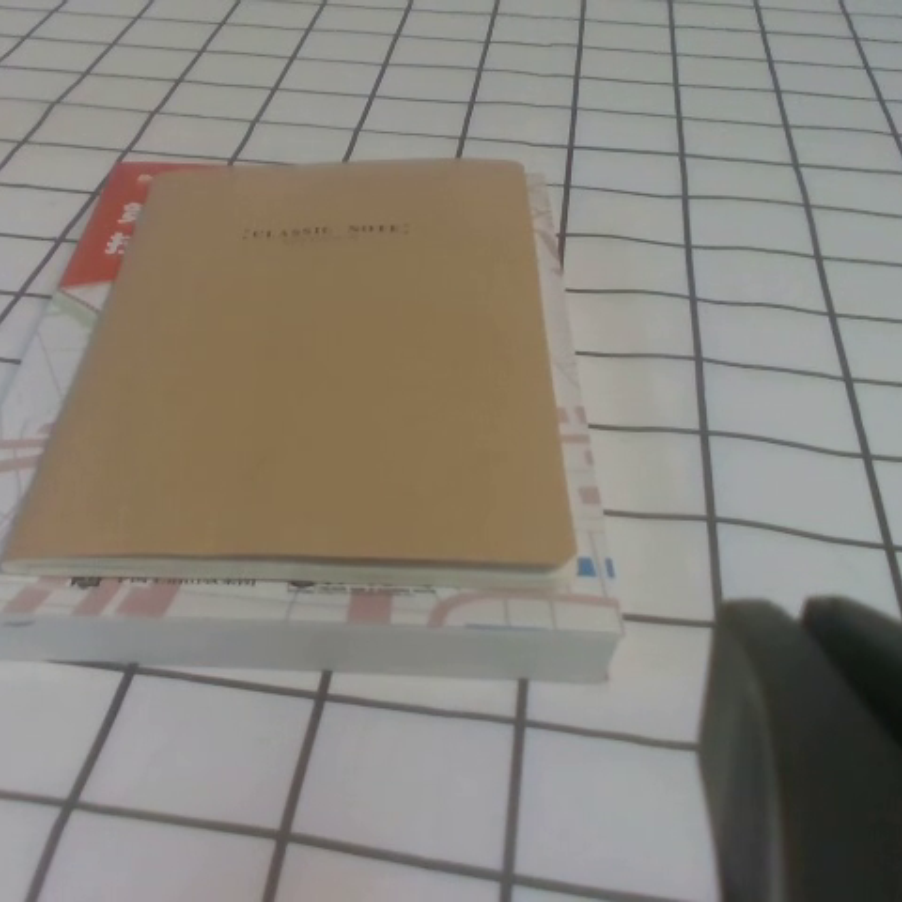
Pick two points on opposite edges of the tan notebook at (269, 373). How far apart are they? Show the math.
Physical span ≈ 14.3 cm
Edges: (77, 373), (549, 373)
Span in the image = 549 - 77 = 472 px
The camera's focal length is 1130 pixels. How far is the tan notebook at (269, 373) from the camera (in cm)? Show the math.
Distance = focal length · physical span / span in the image = 1130 · 14.3 / 472 = 34.2 cm
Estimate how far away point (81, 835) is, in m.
0.252
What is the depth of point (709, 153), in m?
0.521
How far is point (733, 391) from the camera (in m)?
0.380
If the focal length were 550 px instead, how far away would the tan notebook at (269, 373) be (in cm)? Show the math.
Distance = focal length · physical span / span in the image = 550 · 14.3 / 472 = 16.7 cm
